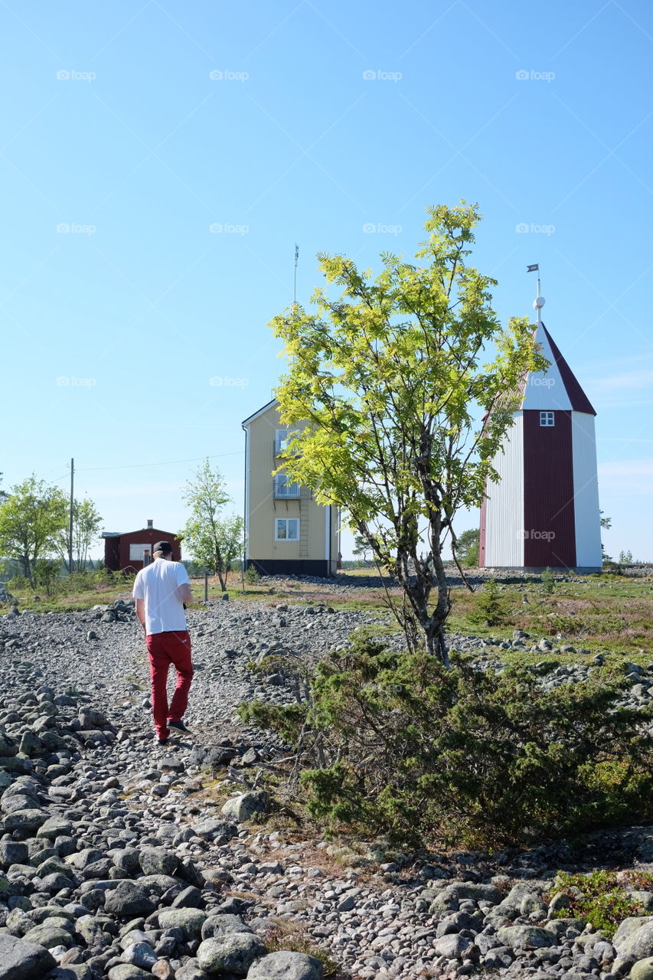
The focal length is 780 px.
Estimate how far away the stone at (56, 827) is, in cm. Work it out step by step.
Edges: (38, 828), (72, 828)
Physical size ≈ 24.7 cm
Size in pixels = 72 − 38 = 34 px
Depth = focal length × physical size / size in pixels = 780 × 24.7 / 34 = 566.6 cm
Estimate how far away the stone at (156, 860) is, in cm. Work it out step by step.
Edges: (138, 860), (179, 860)
Physical size ≈ 26.2 cm
Size in pixels = 179 − 138 = 41 px
Depth = focal length × physical size / size in pixels = 780 × 26.2 / 41 = 498.4 cm
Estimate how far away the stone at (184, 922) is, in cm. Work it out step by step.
Edges: (157, 920), (205, 920)
Physical size ≈ 26.3 cm
Size in pixels = 205 − 157 = 48 px
Depth = focal length × physical size / size in pixels = 780 × 26.3 / 48 = 427.4 cm
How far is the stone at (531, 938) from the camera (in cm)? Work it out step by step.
Edges: (497, 937), (556, 937)
Physical size ≈ 30.9 cm
Size in pixels = 556 − 497 = 59 px
Depth = focal length × physical size / size in pixels = 780 × 30.9 / 59 = 408.5 cm
